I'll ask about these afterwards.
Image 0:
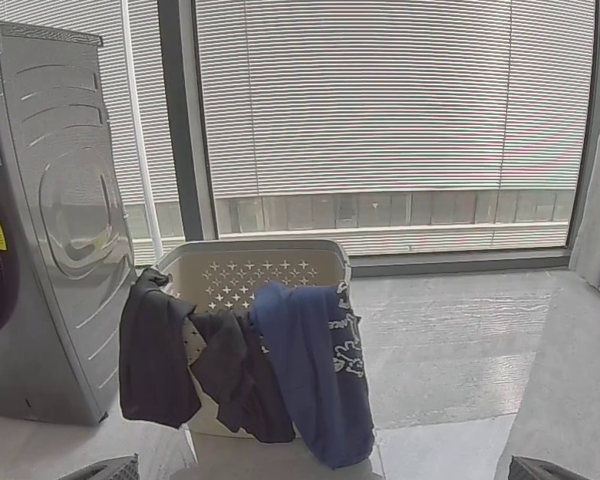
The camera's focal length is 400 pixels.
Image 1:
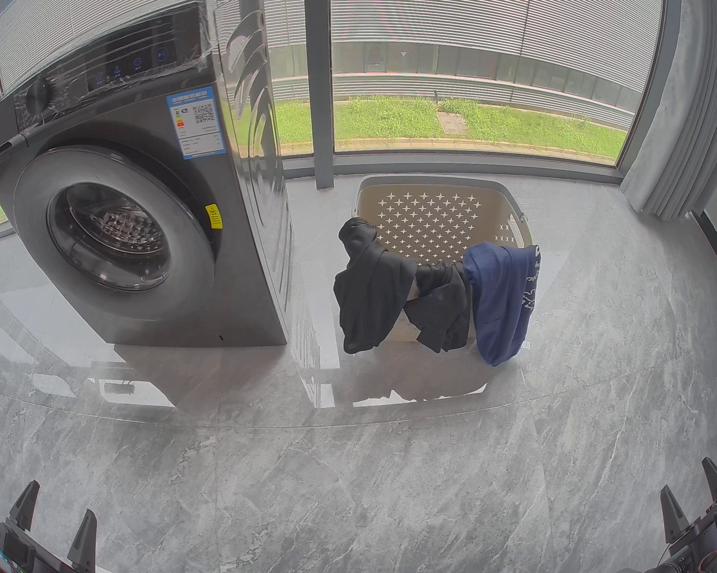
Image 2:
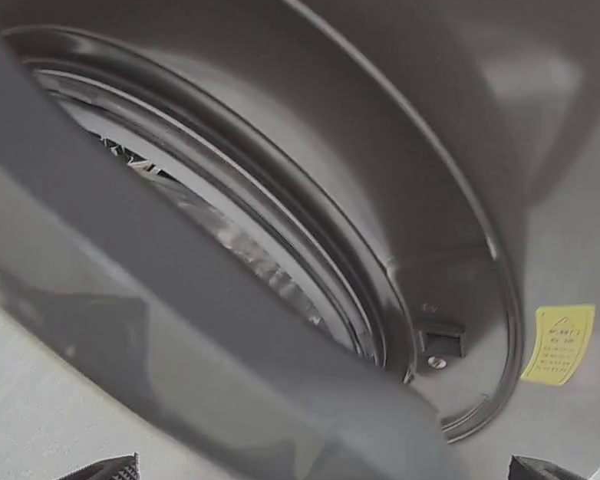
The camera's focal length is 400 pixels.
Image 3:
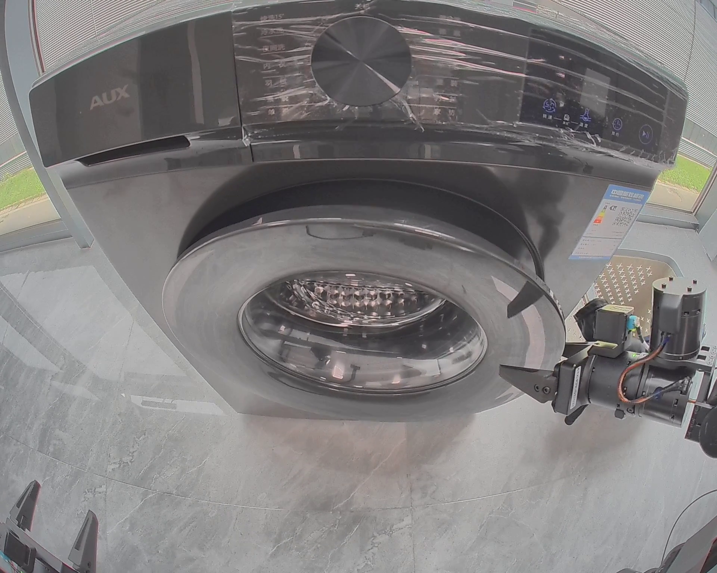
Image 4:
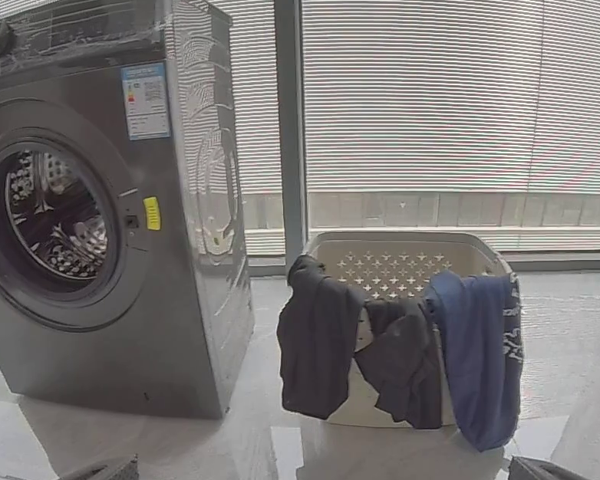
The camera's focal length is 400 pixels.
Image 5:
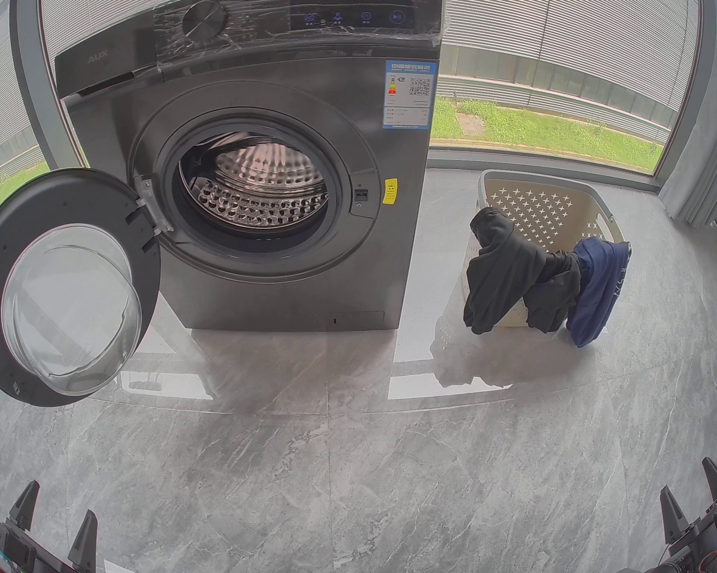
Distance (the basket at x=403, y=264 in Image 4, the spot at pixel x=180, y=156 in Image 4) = 53.7 centimetres
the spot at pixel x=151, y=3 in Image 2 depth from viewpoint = 9.7 centimetres
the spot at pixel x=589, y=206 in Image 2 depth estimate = 8.5 centimetres
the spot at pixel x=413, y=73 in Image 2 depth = 8.2 centimetres
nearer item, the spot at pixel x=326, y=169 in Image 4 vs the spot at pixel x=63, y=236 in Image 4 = The spot at pixel x=63, y=236 in Image 4
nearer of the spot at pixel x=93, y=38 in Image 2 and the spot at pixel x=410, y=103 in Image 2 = The spot at pixel x=410, y=103 in Image 2
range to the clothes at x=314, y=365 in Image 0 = 62.0 centimetres
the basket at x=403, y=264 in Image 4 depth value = 88.6 centimetres
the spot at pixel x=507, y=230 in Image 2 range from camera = 10.2 centimetres
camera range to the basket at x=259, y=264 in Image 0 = 88.5 centimetres
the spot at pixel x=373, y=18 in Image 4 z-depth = 120.0 centimetres
